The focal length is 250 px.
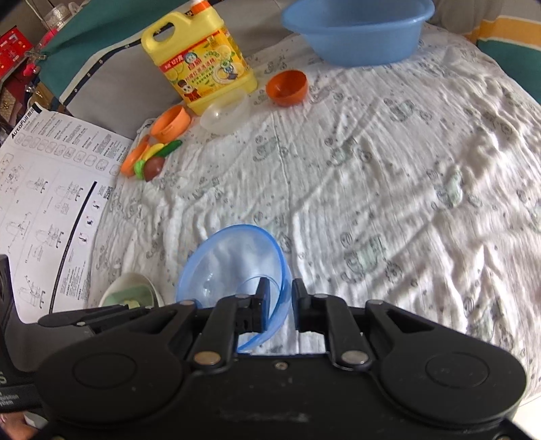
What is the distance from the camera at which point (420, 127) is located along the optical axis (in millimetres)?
245

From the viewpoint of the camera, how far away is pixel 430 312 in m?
0.16

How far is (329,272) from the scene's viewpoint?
21.6 centimetres

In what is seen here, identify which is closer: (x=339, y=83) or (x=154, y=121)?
(x=339, y=83)

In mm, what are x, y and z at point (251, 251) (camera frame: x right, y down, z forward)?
(-20, 20, 173)

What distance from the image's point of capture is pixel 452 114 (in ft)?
0.76

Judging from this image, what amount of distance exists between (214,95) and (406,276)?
44.3 cm

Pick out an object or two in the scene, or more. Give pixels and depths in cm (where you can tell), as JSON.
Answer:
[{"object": "big blue basin", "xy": [358, 30], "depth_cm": 24.9}, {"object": "printed sheet", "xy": [50, 189]}, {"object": "yellow detergent jug", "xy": [202, 57], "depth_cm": 35.8}, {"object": "blue bowl", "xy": [233, 264], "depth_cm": 17.7}]

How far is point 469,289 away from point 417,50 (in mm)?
399

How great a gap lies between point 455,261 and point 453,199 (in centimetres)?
6.0

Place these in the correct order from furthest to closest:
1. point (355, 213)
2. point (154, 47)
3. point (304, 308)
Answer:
point (154, 47) > point (355, 213) > point (304, 308)

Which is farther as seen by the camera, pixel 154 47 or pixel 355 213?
pixel 154 47

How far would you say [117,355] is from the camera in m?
0.05

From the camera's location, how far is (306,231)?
245mm

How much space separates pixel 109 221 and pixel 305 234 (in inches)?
17.56

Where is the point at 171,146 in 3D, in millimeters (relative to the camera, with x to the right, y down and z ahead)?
(-213, -150, 441)

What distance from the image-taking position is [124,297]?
0.30 metres

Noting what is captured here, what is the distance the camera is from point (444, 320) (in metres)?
0.15
